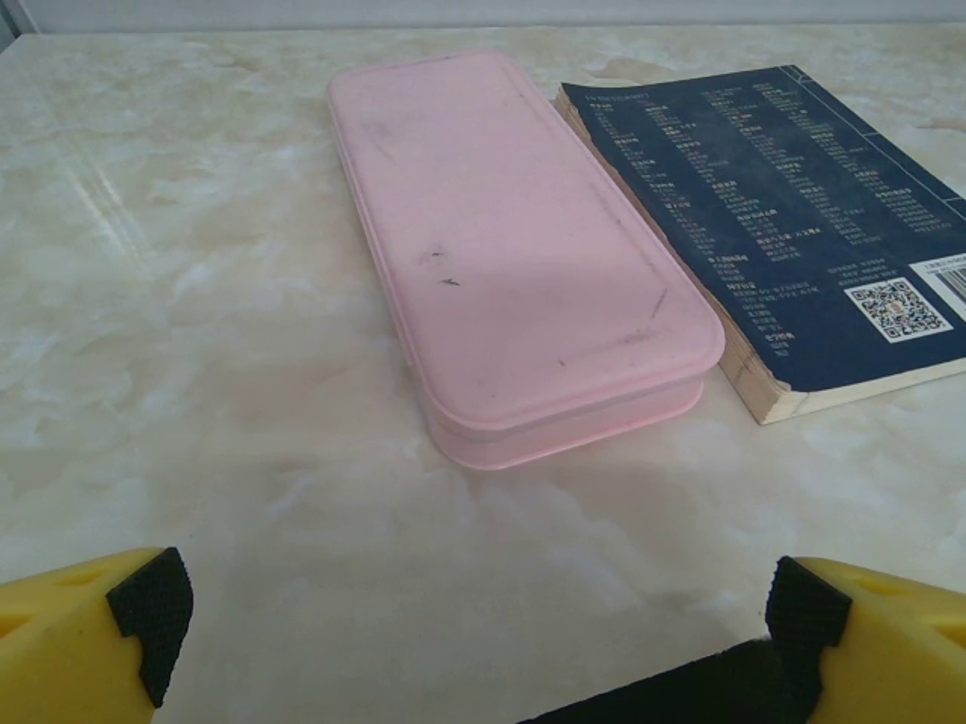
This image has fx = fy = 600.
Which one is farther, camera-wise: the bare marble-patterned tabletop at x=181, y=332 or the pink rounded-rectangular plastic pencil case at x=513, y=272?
the bare marble-patterned tabletop
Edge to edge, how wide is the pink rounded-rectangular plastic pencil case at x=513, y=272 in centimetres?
8.9 cm
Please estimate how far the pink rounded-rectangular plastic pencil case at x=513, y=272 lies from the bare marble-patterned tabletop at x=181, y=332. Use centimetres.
12.0 cm
